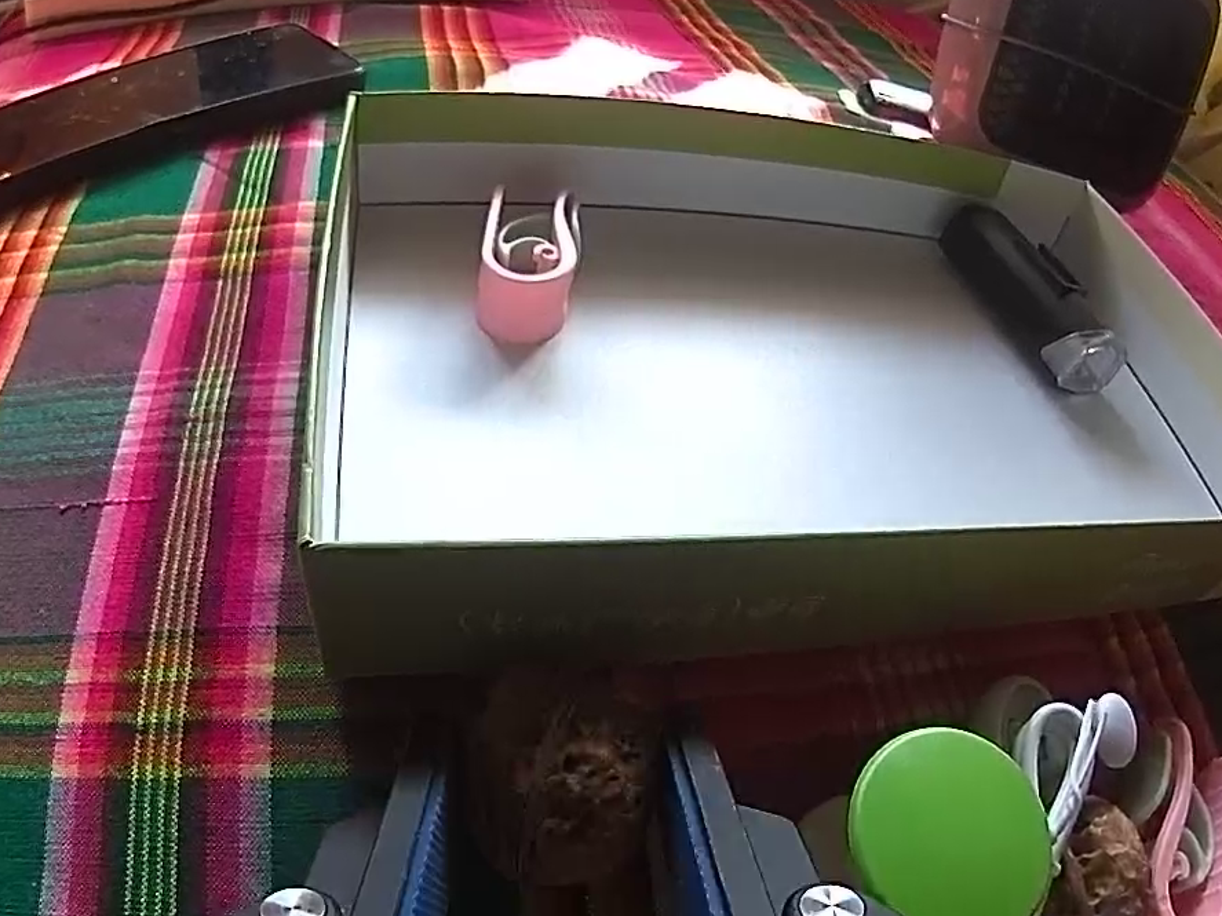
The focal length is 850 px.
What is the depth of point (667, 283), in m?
0.210
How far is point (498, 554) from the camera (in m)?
0.109
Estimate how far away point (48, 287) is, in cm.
19.0
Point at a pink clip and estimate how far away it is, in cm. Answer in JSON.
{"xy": [528, 255], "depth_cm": 19.4}
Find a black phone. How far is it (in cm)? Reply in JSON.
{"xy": [245, 81], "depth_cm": 24.7}
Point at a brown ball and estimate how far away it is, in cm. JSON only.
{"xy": [558, 772], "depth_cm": 10.7}
